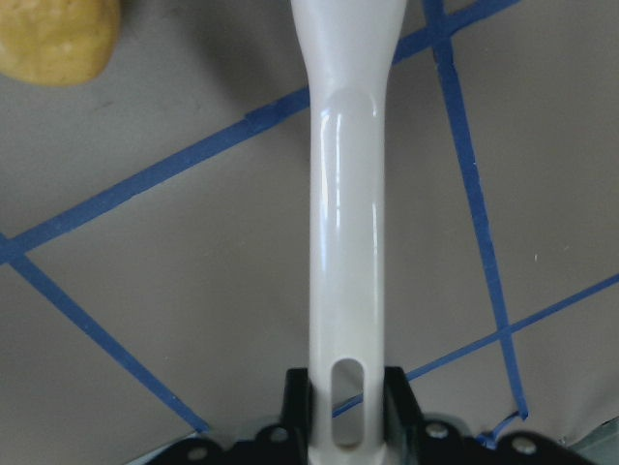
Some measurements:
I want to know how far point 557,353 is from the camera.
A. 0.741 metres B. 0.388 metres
B.
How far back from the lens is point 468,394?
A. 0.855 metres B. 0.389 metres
B.
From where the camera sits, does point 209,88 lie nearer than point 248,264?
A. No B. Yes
B.
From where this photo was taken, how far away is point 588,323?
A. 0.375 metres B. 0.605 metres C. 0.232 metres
A.
